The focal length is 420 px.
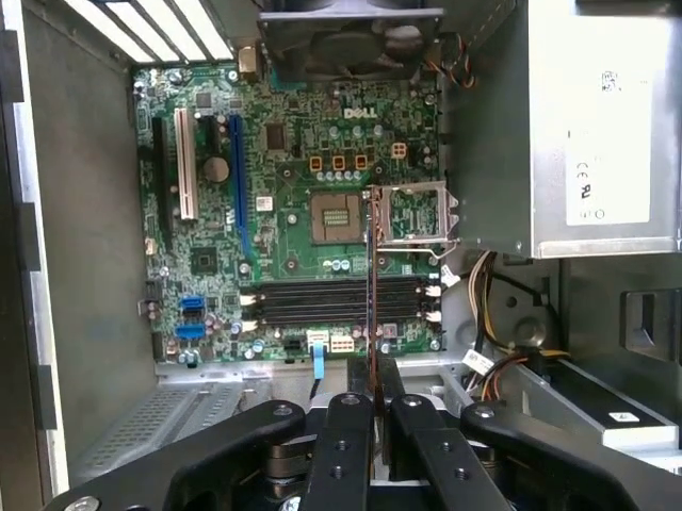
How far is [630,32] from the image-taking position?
0.20m

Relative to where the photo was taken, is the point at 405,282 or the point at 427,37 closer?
the point at 427,37

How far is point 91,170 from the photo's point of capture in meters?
0.28

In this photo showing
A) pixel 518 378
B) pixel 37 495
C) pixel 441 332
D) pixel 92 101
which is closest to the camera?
pixel 37 495

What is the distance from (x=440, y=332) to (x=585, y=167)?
189mm

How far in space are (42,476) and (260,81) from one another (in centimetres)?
29.1

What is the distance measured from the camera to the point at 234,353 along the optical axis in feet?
1.17

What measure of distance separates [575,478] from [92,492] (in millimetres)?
94

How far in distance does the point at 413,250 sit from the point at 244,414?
247mm

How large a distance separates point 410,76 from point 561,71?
0.11 meters

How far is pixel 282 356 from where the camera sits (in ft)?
1.17

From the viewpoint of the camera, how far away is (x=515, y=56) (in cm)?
21.7

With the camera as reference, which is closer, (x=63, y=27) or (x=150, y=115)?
(x=63, y=27)

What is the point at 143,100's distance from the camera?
13.18 inches

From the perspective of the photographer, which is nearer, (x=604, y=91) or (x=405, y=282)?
(x=604, y=91)

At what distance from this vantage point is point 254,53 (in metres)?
0.31

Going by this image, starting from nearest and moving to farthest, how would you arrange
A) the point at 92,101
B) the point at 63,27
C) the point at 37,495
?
the point at 37,495 < the point at 63,27 < the point at 92,101

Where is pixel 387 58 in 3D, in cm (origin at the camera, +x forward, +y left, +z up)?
(25.6, -2.8, 12.4)

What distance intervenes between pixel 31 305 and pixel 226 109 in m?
0.21

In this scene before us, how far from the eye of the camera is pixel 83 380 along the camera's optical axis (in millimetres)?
262

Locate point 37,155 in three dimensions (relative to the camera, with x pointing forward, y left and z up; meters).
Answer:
(0.229, 0.167, 0.058)

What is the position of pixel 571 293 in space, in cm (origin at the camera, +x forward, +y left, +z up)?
(35.1, -19.3, -2.7)

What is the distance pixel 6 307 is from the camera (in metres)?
0.19
